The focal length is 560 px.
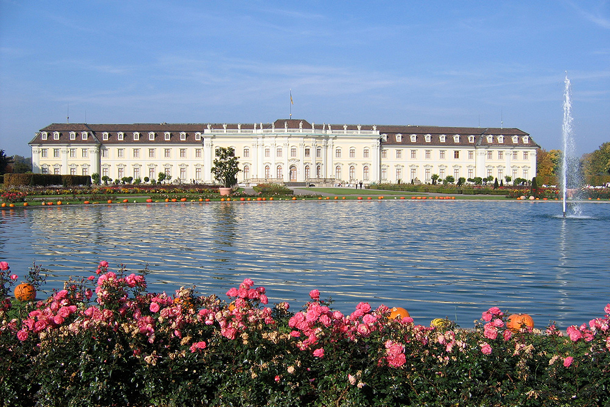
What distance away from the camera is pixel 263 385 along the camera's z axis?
443 cm

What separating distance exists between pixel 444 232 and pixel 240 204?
18.3m

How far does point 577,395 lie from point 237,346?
2.65m

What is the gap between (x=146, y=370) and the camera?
178 inches

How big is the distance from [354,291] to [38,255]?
25.7 feet

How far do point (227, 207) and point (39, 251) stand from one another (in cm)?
1810

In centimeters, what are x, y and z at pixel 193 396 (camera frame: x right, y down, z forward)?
(-89, 154, 449)

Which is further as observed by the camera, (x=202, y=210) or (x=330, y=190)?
(x=330, y=190)

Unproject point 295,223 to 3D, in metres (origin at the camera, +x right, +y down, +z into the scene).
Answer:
(-0.36, 0.76, 21.33)

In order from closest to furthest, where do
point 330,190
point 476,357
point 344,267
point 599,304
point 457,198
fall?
point 476,357, point 599,304, point 344,267, point 457,198, point 330,190

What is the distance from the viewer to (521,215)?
25.9 m

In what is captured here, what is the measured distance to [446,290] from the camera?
375 inches

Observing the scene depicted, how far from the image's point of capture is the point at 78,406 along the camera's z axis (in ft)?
14.6

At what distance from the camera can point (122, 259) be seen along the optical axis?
1254 cm

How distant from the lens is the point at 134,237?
16.7m

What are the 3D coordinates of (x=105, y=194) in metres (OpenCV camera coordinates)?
(-13.57, -0.62, 38.28)

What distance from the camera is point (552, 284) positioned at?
33.4 feet

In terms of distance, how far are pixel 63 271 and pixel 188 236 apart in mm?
6334

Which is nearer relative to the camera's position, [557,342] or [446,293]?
[557,342]

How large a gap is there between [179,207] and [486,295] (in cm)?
2442

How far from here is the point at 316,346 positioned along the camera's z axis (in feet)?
15.1

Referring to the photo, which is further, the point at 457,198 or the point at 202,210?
the point at 457,198

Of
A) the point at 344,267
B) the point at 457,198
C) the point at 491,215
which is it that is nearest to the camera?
the point at 344,267
